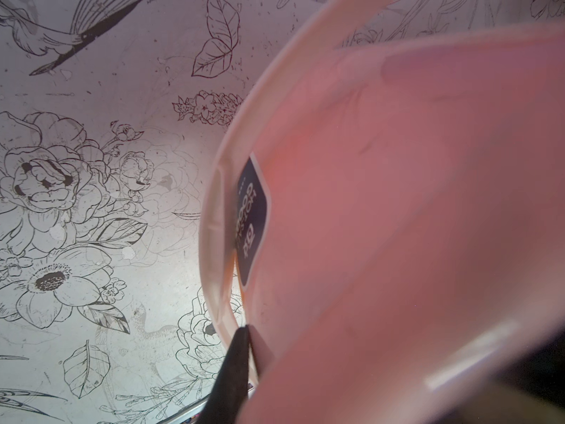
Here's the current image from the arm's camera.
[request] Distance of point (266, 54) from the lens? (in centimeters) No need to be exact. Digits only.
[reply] 22
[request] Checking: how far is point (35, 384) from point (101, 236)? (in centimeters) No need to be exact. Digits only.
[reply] 15
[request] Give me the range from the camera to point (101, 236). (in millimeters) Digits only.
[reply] 200
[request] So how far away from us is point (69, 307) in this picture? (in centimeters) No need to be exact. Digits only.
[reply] 20
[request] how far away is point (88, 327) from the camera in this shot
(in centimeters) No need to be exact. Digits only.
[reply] 21
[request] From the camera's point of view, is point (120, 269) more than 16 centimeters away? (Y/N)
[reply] Y.
